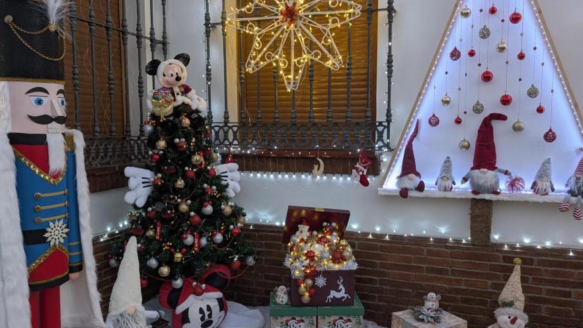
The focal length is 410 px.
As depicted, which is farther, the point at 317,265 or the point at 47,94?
the point at 317,265

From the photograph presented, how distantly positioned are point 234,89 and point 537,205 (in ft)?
8.26

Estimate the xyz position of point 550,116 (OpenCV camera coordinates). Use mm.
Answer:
(1713, -317, 2681)

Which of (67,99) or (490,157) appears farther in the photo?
(67,99)

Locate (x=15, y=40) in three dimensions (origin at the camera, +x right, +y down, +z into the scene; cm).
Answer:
(-123, -55, 187)

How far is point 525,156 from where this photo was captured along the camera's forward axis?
9.02 ft

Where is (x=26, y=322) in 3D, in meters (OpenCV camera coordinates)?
(-1.22, 0.73, 1.93)

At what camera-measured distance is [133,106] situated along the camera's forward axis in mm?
3717

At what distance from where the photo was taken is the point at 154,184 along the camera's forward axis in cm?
281

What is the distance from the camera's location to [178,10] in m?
3.66

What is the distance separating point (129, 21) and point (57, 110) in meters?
1.96

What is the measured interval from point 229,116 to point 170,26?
3.22ft

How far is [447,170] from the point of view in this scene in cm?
286

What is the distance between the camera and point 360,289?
3192mm

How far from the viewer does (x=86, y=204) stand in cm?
216

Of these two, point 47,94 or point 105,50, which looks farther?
point 105,50

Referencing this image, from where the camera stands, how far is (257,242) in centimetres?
347

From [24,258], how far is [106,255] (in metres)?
1.20

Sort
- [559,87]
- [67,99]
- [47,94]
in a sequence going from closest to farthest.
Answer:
[47,94] < [559,87] < [67,99]

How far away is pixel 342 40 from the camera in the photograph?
133 inches

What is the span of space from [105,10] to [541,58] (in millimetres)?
3398

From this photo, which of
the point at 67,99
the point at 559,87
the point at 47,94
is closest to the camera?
the point at 47,94

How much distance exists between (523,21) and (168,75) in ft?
7.84
